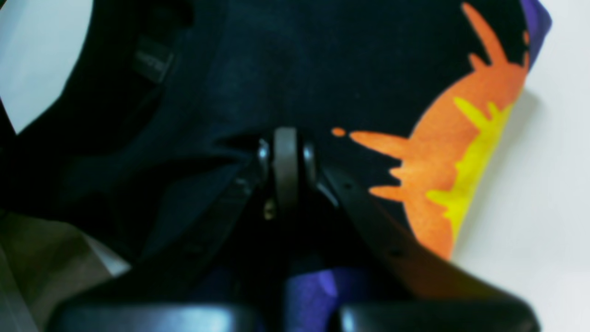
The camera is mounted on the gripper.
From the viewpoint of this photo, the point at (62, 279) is 1086 mm away.
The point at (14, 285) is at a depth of 1131 mm.
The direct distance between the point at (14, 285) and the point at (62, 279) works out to 286 mm.
